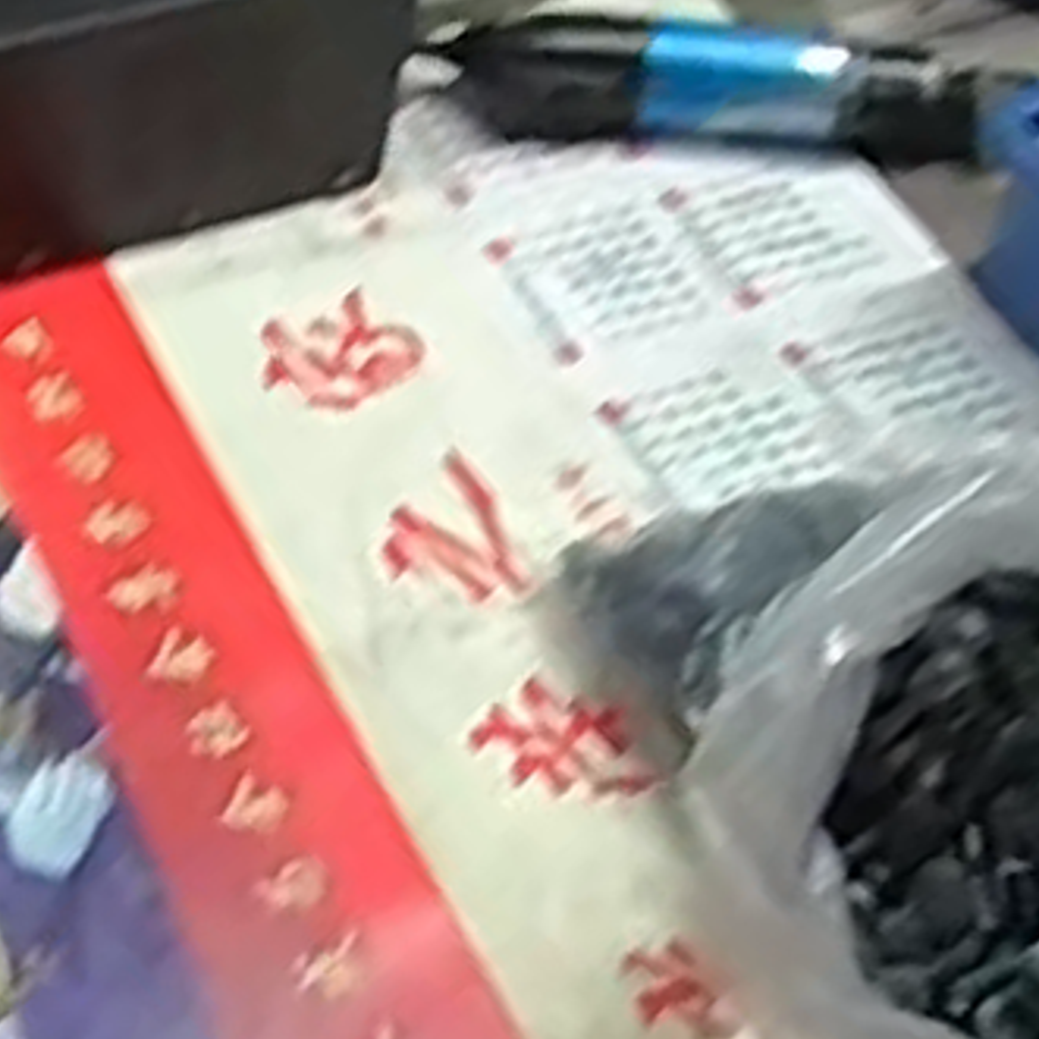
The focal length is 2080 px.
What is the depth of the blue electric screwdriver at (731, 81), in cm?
76.3
